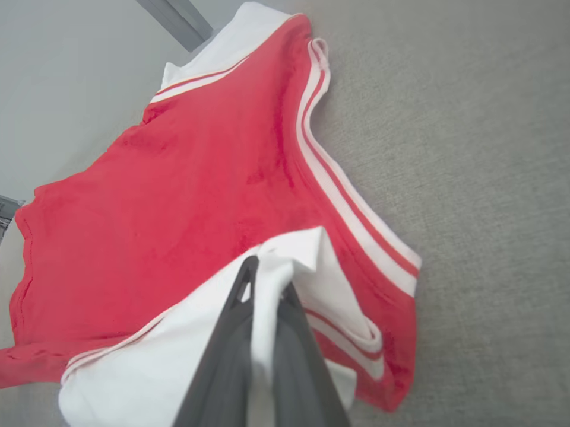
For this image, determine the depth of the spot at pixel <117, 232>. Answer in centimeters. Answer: Maybe 25 cm.
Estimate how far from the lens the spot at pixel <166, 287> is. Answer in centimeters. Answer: It's about 19 cm away.
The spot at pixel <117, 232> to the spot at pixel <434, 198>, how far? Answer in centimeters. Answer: Around 24 cm, point to point.
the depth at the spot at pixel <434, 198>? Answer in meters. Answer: Estimated at 0.13 m.
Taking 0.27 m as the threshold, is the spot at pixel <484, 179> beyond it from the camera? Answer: no
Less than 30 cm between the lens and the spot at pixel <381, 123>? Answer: yes
